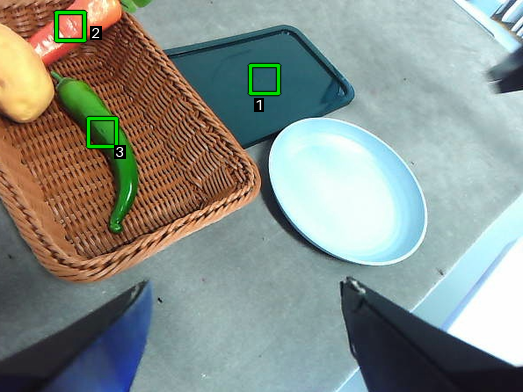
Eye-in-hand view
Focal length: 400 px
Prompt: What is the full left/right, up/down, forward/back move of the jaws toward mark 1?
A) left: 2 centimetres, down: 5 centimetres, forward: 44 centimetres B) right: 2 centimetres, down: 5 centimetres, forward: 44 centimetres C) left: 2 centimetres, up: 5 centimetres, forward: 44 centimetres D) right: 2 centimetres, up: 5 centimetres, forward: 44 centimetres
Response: D)

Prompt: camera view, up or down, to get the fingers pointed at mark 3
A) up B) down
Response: A)

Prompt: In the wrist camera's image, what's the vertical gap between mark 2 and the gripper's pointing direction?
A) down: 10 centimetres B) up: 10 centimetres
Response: B)

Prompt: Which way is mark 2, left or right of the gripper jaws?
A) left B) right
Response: A)

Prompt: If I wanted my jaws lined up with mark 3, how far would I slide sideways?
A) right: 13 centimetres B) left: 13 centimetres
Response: B)

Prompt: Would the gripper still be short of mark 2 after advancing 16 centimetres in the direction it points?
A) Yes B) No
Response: A)

